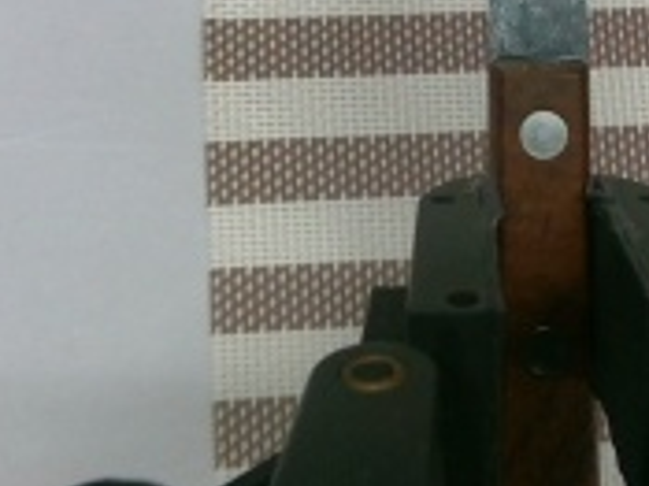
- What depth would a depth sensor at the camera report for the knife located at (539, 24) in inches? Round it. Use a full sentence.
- From where the picture was taken, the knife located at (539, 24) is about 3 inches away.
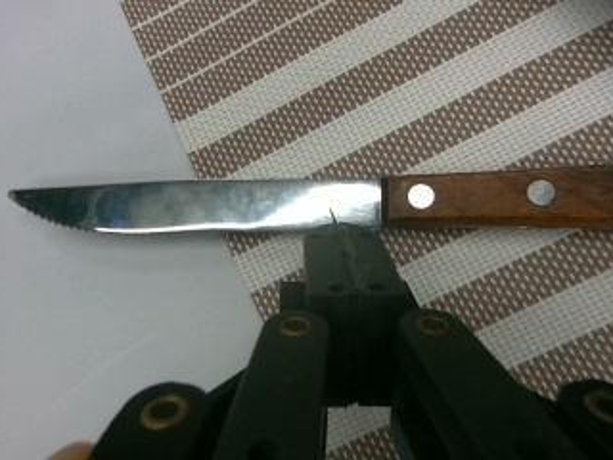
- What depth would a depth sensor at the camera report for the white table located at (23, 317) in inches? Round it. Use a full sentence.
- From where the picture was taken, the white table located at (23, 317) is about 5 inches away.
